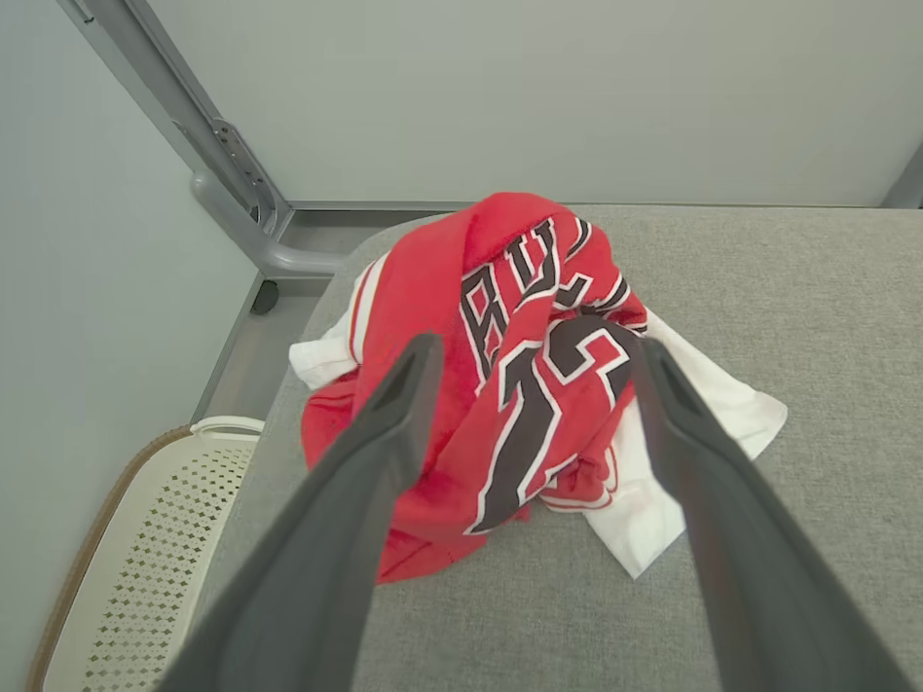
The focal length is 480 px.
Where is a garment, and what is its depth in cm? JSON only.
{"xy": [502, 279], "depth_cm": 18.2}
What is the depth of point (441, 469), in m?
0.153
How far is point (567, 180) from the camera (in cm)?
68.5
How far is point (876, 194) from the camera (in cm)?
64.1
